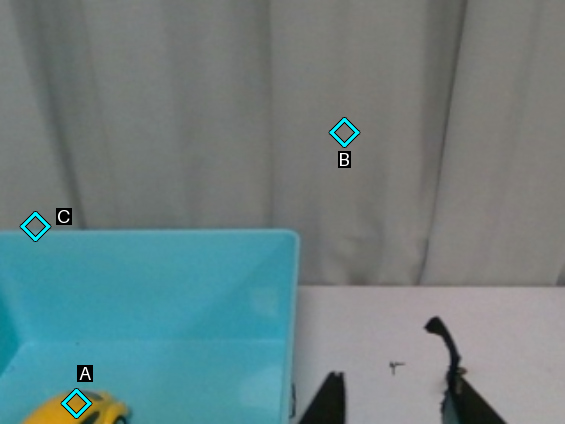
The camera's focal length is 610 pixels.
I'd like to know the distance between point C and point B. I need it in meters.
~0.286 metres
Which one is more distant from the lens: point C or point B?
Point C
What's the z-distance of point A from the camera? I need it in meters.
~0.393 metres
